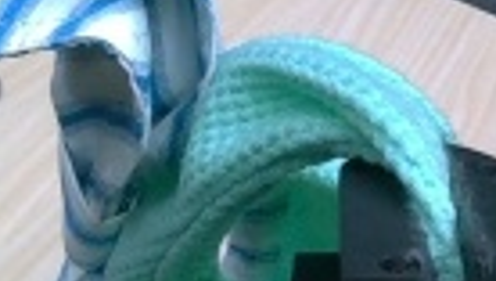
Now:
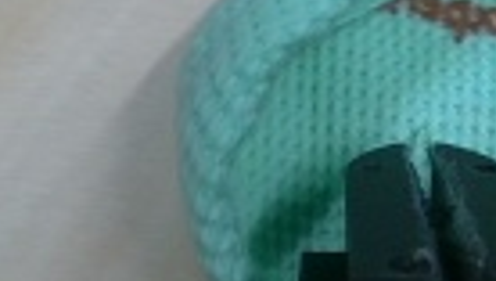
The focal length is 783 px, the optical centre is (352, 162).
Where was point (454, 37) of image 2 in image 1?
out of view
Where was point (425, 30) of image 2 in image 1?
out of view
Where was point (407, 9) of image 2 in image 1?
out of view
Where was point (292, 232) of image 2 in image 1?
out of view
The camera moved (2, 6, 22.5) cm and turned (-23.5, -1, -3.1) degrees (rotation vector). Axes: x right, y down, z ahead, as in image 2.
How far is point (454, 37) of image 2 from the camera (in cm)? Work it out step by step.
In image 1: out of view, so can't triangulate
Estimated depth ≈ 10.3 cm
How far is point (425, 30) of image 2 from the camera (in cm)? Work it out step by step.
In image 1: out of view, so can't triangulate
Estimated depth ≈ 10.3 cm
